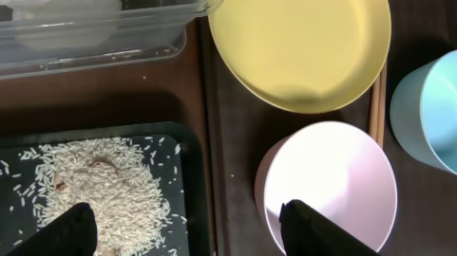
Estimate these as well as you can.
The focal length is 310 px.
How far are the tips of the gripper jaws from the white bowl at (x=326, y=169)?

approx. 23.6 cm

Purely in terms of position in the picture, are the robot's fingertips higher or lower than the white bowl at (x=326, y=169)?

lower

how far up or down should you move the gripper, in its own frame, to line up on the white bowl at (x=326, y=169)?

down 10.6 cm

